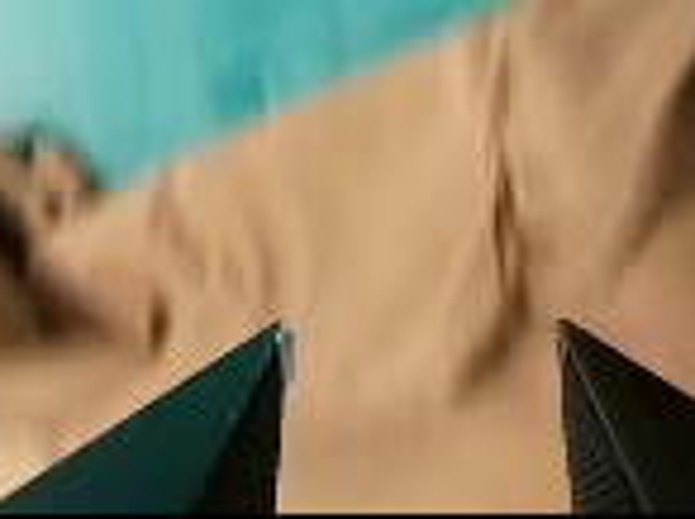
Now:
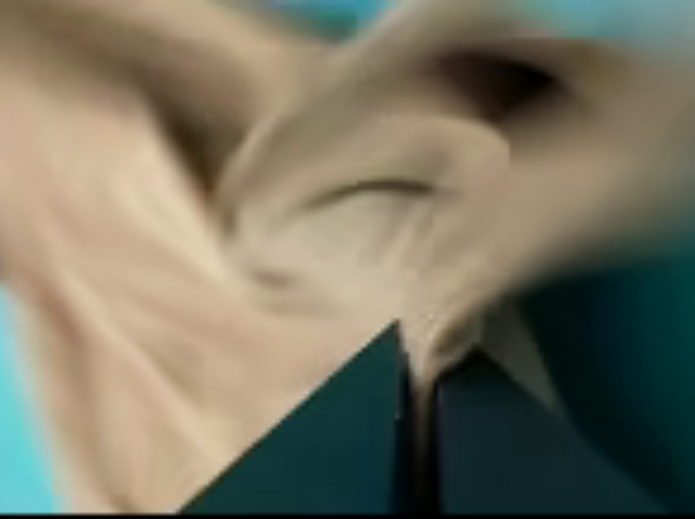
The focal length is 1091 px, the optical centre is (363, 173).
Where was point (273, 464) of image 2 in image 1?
on the gripper
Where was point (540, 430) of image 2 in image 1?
on the gripper
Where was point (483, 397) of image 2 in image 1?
on the gripper
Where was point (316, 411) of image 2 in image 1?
on the gripper
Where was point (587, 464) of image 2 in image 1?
on the gripper
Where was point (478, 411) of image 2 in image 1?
on the gripper
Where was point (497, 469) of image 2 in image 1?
on the gripper
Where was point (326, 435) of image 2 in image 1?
on the gripper
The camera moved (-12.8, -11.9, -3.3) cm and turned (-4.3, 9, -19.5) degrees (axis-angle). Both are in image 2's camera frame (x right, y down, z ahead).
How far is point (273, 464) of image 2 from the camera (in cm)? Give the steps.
Match in image 1: it moves with the camera, so can't triangulate
Depth: about 13.8 cm
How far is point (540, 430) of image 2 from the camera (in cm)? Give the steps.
Match in image 1: it moves with the camera, so can't triangulate
Depth: about 14.8 cm
